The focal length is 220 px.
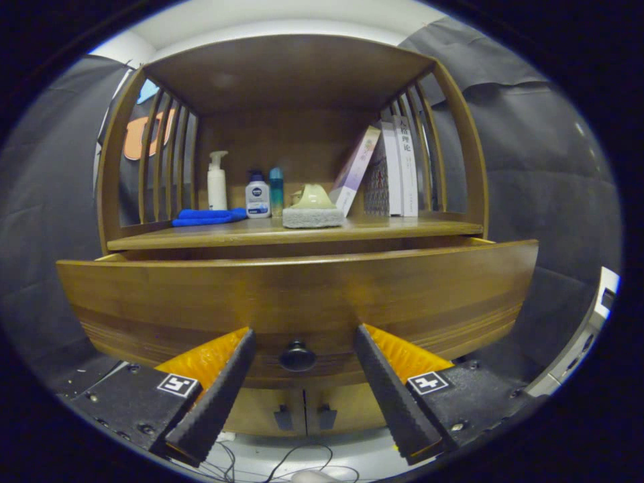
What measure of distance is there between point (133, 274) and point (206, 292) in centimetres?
6.8

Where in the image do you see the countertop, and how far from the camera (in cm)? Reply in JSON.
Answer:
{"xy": [272, 236], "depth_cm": 21.9}

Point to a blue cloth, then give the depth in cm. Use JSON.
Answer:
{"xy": [207, 217], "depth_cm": 39.4}

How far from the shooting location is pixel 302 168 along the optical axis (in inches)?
21.30

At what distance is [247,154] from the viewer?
1.681 ft

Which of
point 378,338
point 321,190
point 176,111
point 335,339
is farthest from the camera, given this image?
point 176,111

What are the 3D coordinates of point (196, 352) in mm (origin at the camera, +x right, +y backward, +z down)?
(-69, -89, 72)

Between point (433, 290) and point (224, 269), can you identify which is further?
point (433, 290)

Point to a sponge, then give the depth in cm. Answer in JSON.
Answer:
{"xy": [312, 216], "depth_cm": 23.9}

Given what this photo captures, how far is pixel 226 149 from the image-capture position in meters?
0.499

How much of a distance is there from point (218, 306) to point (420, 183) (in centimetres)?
45.3

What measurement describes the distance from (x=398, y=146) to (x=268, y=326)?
451 millimetres

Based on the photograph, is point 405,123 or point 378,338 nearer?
point 378,338

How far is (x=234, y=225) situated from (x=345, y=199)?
21.6 centimetres

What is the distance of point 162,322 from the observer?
0.413ft

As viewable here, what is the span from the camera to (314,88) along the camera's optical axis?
402mm

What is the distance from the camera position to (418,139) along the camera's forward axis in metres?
0.379

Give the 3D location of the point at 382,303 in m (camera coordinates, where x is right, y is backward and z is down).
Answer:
(0.044, -0.145, 0.051)

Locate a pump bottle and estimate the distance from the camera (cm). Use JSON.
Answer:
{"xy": [217, 181], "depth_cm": 44.5}

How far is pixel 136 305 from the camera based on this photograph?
0.121m

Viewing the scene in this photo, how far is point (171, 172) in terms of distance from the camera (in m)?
0.361
